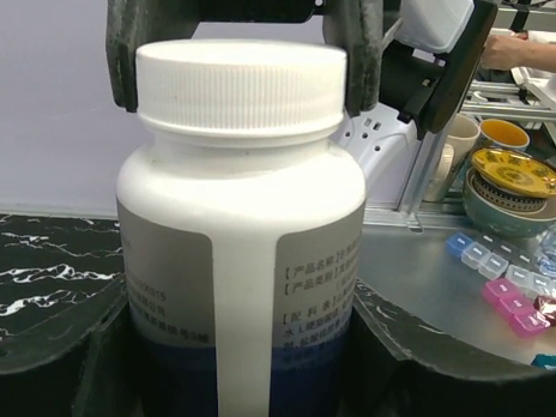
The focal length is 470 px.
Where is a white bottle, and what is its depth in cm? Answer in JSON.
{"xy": [237, 280], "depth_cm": 7.9}
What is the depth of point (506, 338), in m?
0.606
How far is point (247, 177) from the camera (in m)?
0.077
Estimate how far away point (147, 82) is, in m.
0.077
